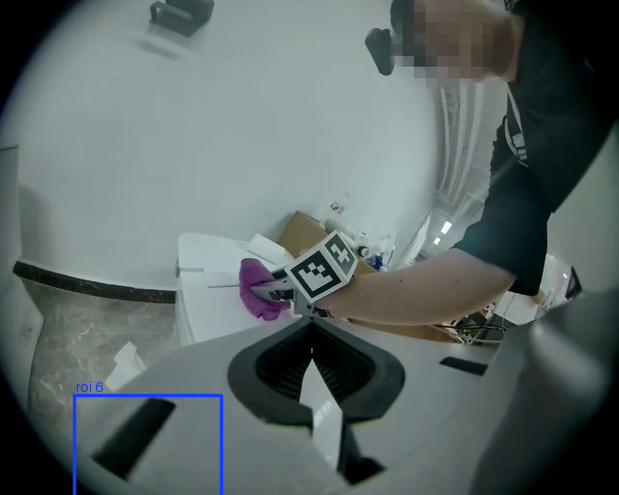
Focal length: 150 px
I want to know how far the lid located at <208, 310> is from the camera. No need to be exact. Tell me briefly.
I'd say 20 cm.

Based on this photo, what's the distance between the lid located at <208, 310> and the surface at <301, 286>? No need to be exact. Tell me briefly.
Looks like 16 cm.

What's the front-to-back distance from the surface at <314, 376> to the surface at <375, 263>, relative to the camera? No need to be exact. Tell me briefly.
About 34 cm.

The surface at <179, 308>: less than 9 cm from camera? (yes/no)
No

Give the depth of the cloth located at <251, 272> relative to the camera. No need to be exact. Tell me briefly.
It's about 27 cm away.

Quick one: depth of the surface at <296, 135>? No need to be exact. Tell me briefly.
It's about 51 cm away.

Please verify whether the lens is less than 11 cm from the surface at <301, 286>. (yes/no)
No

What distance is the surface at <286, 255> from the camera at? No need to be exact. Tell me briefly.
About 57 cm.

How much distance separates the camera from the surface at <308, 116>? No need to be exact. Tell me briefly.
48 cm, roughly.

